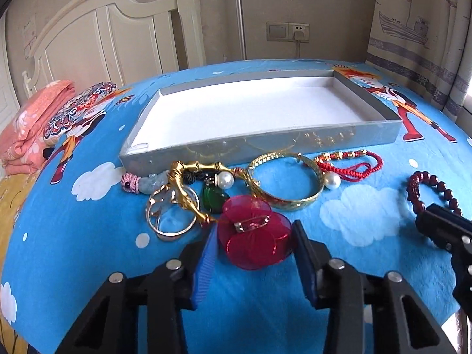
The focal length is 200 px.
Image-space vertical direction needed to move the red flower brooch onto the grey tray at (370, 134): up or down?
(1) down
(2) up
(2) up
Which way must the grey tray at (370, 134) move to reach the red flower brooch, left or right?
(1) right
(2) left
(2) left
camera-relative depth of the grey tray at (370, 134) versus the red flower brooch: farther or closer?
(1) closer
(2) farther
(2) farther
